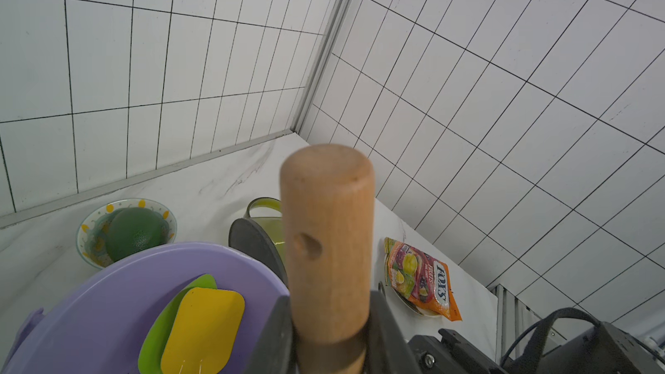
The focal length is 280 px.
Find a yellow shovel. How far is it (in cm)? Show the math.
Location: (204, 330)
Opposite edges: (171, 330), (231, 351)
Apparent size = √((231 − 171)² + (351 − 330)²) = 64 px
True size ≈ 6.3 cm
Distance = focal length × true size / apparent size = 280 × 6.3 / 64 = 27.6 cm
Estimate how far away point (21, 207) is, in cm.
41.9
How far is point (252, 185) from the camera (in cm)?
64.5
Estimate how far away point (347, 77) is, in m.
0.816
